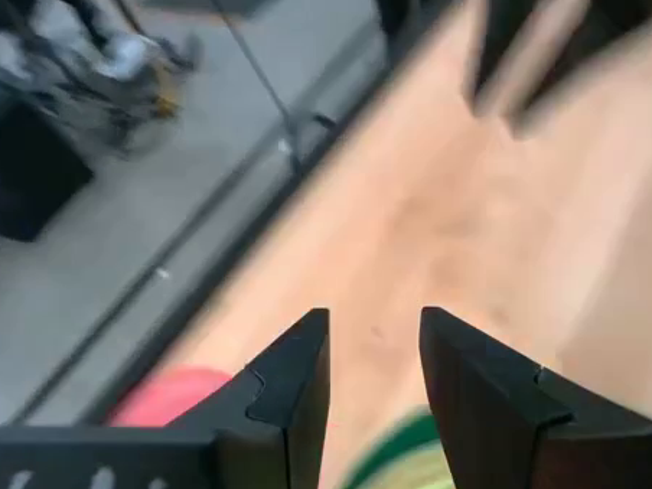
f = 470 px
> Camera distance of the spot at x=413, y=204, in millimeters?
454 mm
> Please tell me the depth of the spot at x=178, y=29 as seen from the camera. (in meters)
3.081 m
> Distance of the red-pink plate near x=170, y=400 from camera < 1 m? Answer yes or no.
yes
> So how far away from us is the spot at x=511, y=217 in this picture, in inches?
16.1 in
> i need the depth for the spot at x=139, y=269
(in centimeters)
188.7 cm
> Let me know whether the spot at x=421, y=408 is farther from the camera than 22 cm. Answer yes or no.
yes
